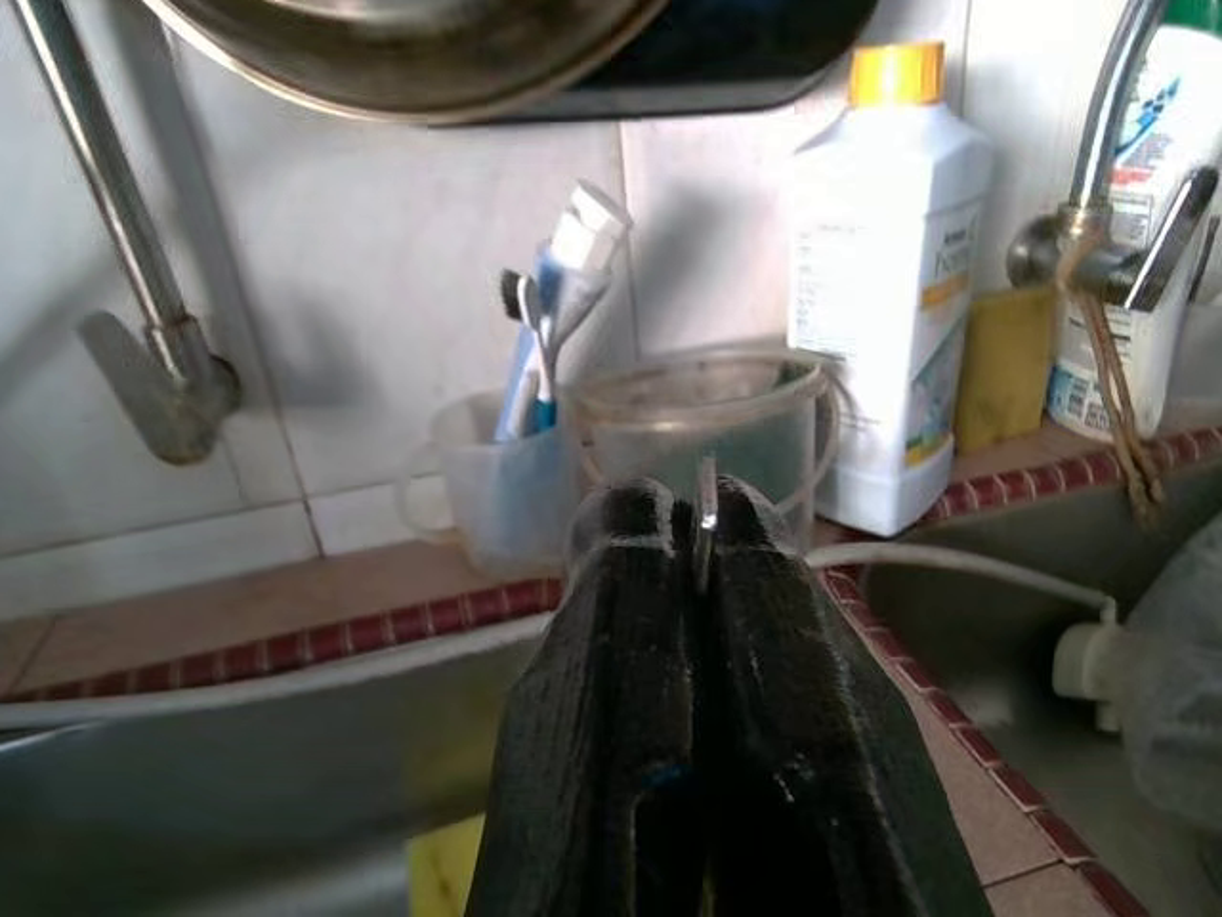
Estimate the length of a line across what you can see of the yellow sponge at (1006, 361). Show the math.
Real span ≈ 9.5 cm
Edges: (996, 443), (1016, 291)
Span in pixels = √((1016 − 996)² + (443 − 291)²) = 153 px
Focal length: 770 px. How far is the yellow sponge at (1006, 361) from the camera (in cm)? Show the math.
Depth = focal length × real span / span in pixels = 770 × 9.5 / 153 = 47.8 cm
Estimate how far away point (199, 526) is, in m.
0.407
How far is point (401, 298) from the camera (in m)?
0.387
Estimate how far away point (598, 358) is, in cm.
42.8
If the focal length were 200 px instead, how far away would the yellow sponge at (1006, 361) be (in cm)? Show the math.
Depth = focal length × real span / span in pixels = 200 × 9.5 / 153 = 12.4 cm
